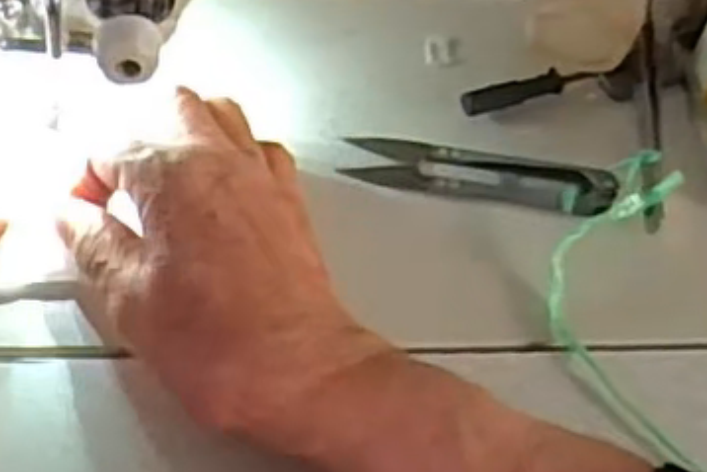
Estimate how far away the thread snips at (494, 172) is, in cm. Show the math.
Edges: (344, 141), (620, 183)
Actual size ≈ 10.4 cm
Size in pixels = sqrt((620 - 344)^2 + (183 - 141)^2) = 279 px
Focal length ≈ 1150 px
Depth = focal length * actual size / size in pixels = 1150 * 10.4 / 279 = 42.9 cm
